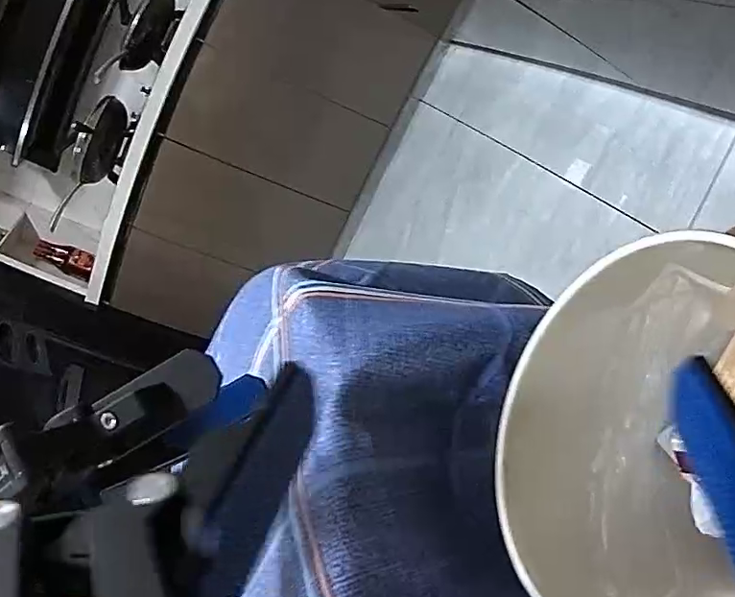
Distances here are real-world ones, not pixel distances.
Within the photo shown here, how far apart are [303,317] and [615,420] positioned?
0.658 feet

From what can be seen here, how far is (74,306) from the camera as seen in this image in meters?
1.844

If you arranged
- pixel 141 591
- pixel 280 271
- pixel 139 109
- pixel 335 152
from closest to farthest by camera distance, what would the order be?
1. pixel 141 591
2. pixel 280 271
3. pixel 335 152
4. pixel 139 109

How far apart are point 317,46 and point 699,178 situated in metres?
1.260

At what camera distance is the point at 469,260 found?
1.302 meters

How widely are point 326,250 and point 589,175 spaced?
1146mm

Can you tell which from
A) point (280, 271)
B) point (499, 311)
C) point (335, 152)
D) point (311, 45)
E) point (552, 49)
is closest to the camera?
point (499, 311)

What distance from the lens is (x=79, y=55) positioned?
6.285 ft

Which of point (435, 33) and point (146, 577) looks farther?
point (435, 33)

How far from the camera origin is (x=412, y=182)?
1.697 metres

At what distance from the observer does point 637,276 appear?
27.0 cm

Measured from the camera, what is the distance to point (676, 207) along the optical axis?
31.25 inches

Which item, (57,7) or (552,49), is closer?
(552,49)

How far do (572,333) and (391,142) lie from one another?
64.99 inches

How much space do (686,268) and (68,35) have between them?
224.9 centimetres

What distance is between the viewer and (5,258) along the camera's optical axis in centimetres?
181.4

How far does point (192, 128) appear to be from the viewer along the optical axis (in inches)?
67.37

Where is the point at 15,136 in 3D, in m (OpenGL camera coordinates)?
(-1.422, 0.553, -1.982)

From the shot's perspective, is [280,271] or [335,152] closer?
[280,271]

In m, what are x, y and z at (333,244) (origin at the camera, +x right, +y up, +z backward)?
(-0.116, 0.180, -2.001)

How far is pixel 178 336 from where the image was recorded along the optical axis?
200.1 centimetres

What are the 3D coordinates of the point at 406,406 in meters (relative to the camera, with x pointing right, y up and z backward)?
(0.021, -0.061, -0.333)

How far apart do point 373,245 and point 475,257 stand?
581mm
